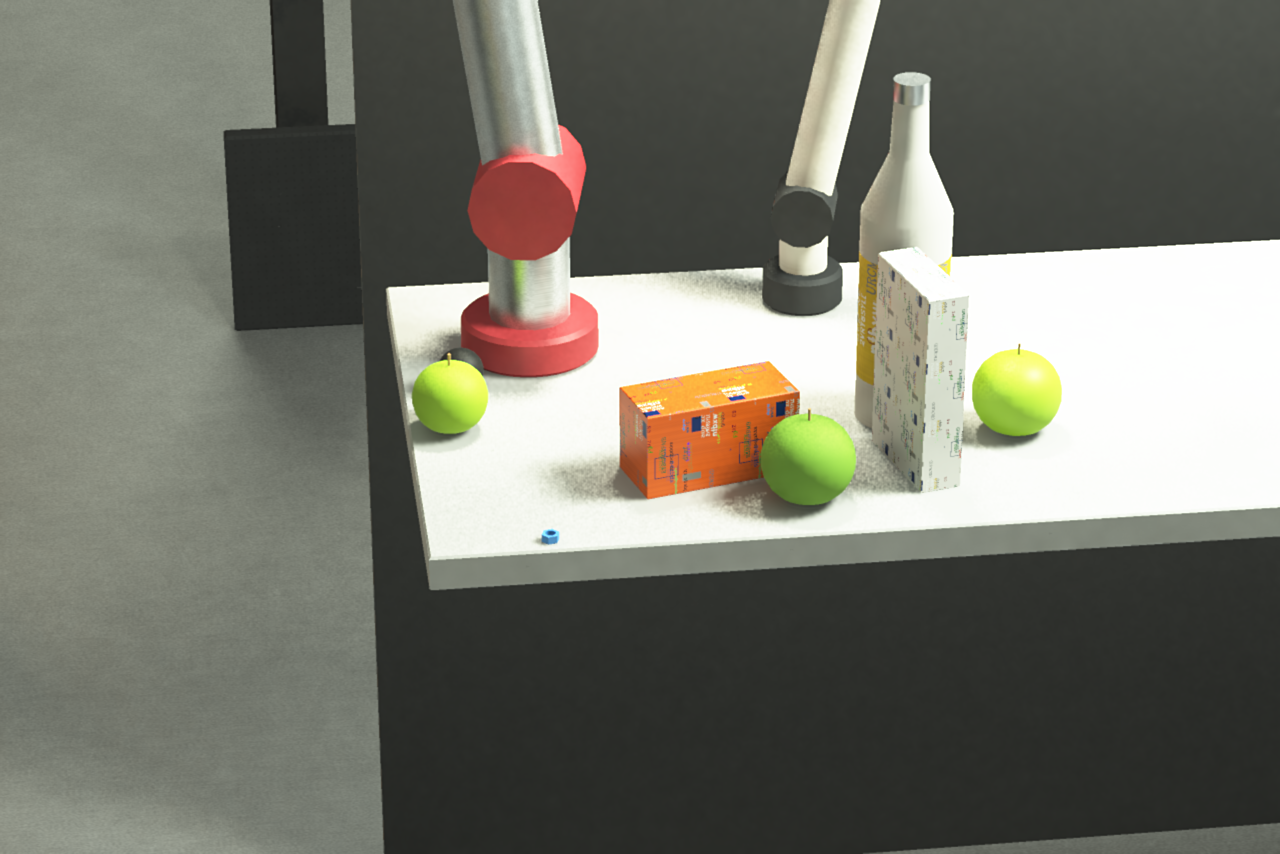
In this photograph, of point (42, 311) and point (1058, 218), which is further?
point (42, 311)

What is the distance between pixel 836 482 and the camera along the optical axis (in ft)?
8.96

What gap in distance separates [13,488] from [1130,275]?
6.345 ft

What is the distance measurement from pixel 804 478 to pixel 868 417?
178 mm

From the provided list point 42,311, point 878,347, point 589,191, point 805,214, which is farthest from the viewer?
point 42,311

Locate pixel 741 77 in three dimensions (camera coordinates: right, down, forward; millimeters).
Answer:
(100, -343, 3383)

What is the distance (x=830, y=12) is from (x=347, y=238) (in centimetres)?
209.5

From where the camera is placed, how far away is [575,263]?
3.45 metres

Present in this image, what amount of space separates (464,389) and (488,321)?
0.526ft

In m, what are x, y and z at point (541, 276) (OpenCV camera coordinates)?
(-0.085, -0.129, 2.954)

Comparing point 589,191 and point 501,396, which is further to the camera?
point 589,191

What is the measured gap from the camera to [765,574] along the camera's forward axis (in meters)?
3.64

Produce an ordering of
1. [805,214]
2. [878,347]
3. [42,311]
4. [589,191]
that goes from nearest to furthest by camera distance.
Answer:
[878,347], [805,214], [589,191], [42,311]

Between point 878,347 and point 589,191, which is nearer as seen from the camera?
point 878,347

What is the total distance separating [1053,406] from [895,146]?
0.838 ft

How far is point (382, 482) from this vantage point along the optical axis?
3532 mm

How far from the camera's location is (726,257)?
3.47 metres

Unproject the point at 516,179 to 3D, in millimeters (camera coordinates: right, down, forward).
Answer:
(-104, -208, 2895)

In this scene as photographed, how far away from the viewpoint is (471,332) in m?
2.98

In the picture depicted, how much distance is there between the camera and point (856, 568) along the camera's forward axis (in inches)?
143.78

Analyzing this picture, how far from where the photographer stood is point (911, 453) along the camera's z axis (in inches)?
109.67

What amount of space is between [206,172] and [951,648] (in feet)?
7.29

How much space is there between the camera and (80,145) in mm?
5669
